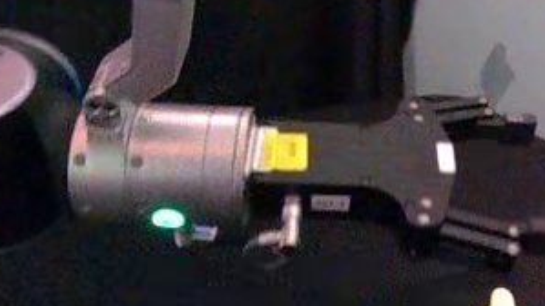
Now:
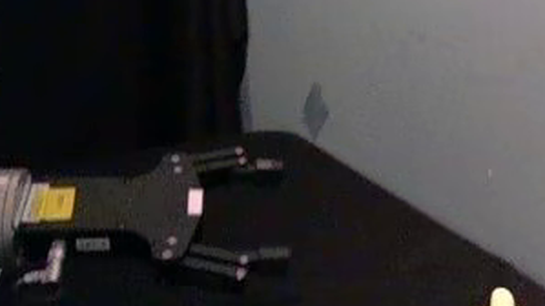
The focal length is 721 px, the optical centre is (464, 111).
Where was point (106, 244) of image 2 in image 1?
[345, 204]
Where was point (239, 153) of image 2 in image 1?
[483, 103]
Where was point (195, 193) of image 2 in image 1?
[445, 148]
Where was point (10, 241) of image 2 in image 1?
[240, 193]
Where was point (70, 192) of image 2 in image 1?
[301, 139]
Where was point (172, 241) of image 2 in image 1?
[427, 203]
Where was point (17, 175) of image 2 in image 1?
[246, 115]
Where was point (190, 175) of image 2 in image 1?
[435, 126]
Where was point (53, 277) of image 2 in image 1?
[291, 240]
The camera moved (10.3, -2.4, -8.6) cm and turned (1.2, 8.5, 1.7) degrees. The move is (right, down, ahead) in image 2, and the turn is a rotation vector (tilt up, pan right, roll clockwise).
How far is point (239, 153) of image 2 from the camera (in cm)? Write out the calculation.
Same point in image 1: (483, 103)
Lens distortion: small
Without the rotation = (483, 103) rotated by (-1.2, -8.5, -1.7) degrees = (376, 119)
Shift in x = 376 − 239 = 137 px
Pixels from centre = 376 − 464 = -88 px
Depth = (focal length × move right − pixels from centre × move ahead) ÷ shift = (721 × 10.3 − (-88) × (-8.6)) ÷ 137 = (7426.3 − 756.8) ÷ 137 = 6669.5 ÷ 137 = 48.7 cm
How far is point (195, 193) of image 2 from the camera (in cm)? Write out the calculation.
Same point in image 1: (445, 148)
Lens distortion: small
Without the rotation = (445, 148) rotated by (-1.2, -8.5, -1.7) degrees = (338, 166)
Shift in x = 338 − 195 = 143 px
Pixels from centre = 338 − 464 = -126 px
Depth = (focal length × move right − pixels from centre × move ahead) ÷ shift = (721 × 10.3 − (-126) × (-8.6)) ÷ 143 = (7426.3 − 1083.6) ÷ 143 = 6342.7 ÷ 143 = 44.4 cm
